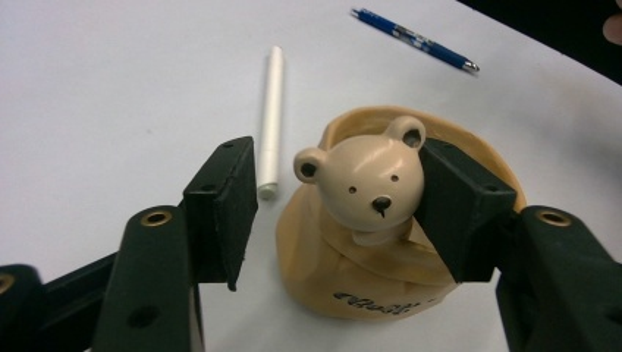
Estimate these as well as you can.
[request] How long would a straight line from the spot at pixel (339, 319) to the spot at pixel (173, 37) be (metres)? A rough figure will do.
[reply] 0.25 metres
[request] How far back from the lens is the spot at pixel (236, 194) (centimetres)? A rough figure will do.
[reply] 8 centimetres
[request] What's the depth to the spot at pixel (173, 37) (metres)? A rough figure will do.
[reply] 0.27 metres
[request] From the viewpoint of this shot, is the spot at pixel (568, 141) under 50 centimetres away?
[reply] yep
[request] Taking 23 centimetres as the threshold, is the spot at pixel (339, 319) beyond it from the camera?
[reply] nope
